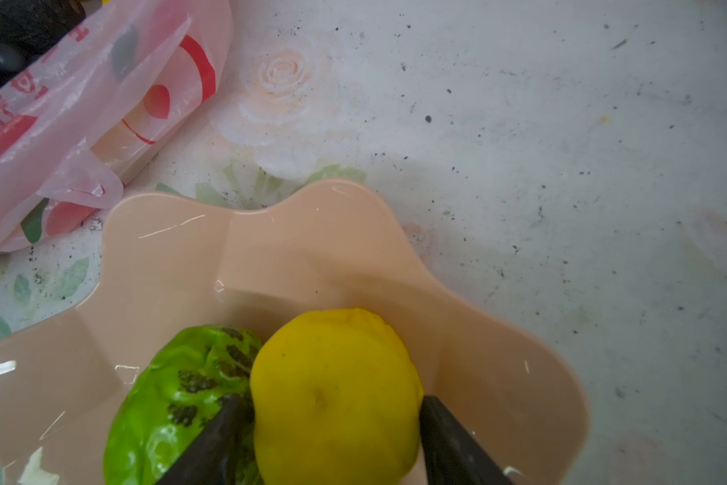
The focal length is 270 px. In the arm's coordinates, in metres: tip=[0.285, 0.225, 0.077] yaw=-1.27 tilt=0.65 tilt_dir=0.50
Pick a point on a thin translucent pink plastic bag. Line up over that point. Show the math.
Thin translucent pink plastic bag: pixel (49, 145)
Spot straight below the gripper: (328, 413)
Offset right in the image ~ -0.146 m
Offset up in the image ~ 0.111 m
Image right, in the arm's axes = (cos(yaw), sin(yaw)) = (cos(-1.27), sin(-1.27)) = (0.296, -0.955)
Image up, in the arm's axes = (-sin(yaw), cos(yaw)) = (0.955, 0.296)
Move = offset right * image right + offset up * image up = -0.146 * (0.296, -0.955) + 0.111 * (0.955, 0.296) = (0.063, 0.172) m
New position = tip + move = (0.285, 0.225) + (0.063, 0.172) = (0.348, 0.397) m
Distance to move = sqrt(0.063**2 + 0.172**2) = 0.183 m
Already lined up (within 0.02 m)? 0.183 >= 0.02, so no
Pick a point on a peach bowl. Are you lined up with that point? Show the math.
Peach bowl: pixel (200, 263)
Spot straight below the gripper: (328, 413)
Offset right in the image ~ -0.069 m
Offset up in the image ~ 0.054 m
Image right, in the arm's axes = (cos(yaw), sin(yaw)) = (cos(-1.27), sin(-1.27)) = (0.296, -0.955)
Image up, in the arm's axes = (-sin(yaw), cos(yaw)) = (0.955, 0.296)
Move = offset right * image right + offset up * image up = -0.069 * (0.296, -0.955) + 0.054 * (0.955, 0.296) = (0.031, 0.082) m
New position = tip + move = (0.285, 0.225) + (0.031, 0.082) = (0.316, 0.307) m
Distance to move = sqrt(0.031**2 + 0.082**2) = 0.088 m
Lined up (within 0.02 m)? 0.088 >= 0.02, so no
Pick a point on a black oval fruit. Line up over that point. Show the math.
Black oval fruit: pixel (6, 57)
Spot straight below the gripper: (328, 413)
Offset right in the image ~ -0.217 m
Offset up in the image ~ 0.188 m
Image right, in the arm's axes = (cos(yaw), sin(yaw)) = (cos(-1.27), sin(-1.27)) = (0.296, -0.955)
Image up, in the arm's axes = (-sin(yaw), cos(yaw)) = (0.955, 0.296)
Move = offset right * image right + offset up * image up = -0.217 * (0.296, -0.955) + 0.188 * (0.955, 0.296) = (0.115, 0.263) m
New position = tip + move = (0.285, 0.225) + (0.115, 0.263) = (0.400, 0.488) m
Distance to move = sqrt(0.115**2 + 0.263**2) = 0.287 m
Already lined up (within 0.02 m)? 0.287 >= 0.02, so no
